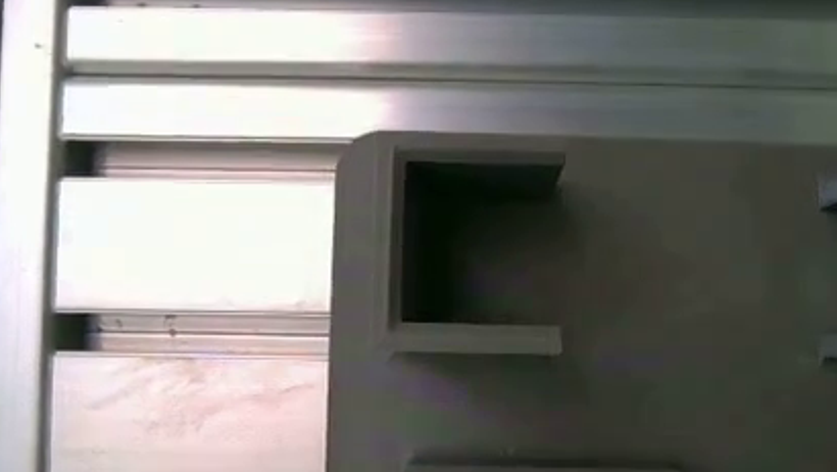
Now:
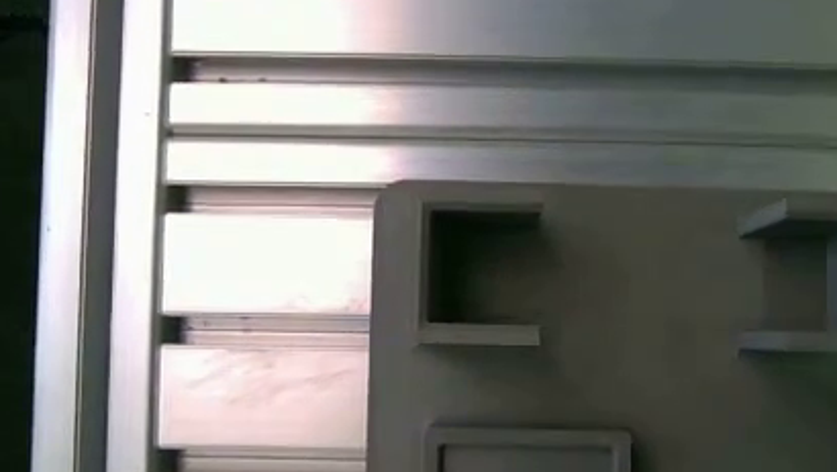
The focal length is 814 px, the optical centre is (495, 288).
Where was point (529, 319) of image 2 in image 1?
[544, 319]
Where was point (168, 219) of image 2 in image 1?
[64, 185]
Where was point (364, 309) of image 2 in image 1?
[323, 304]
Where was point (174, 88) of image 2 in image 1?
[74, 13]
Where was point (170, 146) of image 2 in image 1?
[68, 89]
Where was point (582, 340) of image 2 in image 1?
[614, 345]
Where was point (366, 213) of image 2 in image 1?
[326, 178]
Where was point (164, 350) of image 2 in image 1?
[58, 358]
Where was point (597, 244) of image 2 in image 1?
[633, 217]
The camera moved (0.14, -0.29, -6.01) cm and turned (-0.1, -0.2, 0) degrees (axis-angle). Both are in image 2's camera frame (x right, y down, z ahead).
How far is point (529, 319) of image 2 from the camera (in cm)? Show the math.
In image 1: (544, 319)
Lens distortion: small
Without the rotation = (544, 319) rotated by (0.1, 0.2, 0) degrees = (547, 318)
Disparity in x = 547 - 529 = 18 px
Pixels from centre = 547 - 495 = 52 px
Depth = (focal length * move right - pixels from centre * move ahead) / disparity = (814 * 0.14 - 52 * (-6.01)) / 18 = (113.96 - (-312.52)) / 18 = 426.48 / 18 = 23.7 cm
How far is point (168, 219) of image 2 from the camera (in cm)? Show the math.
In image 1: (64, 185)
Lens distortion: small
Without the rotation = (64, 185) rotated by (0.1, 0.2, 0) degrees = (68, 184)
Disparity in x = 68 - 168 = -100 px
Pixels from centre = 68 - 495 = -427 px
Depth = (focal length * move right - pixels from centre * move ahead) / disparity = (814 * 0.14 - (-427) * (-6.01)) / (-100) = (113.96 - 2566.27) / (-100) = -2452.31 / (-100) = 24.5 cm
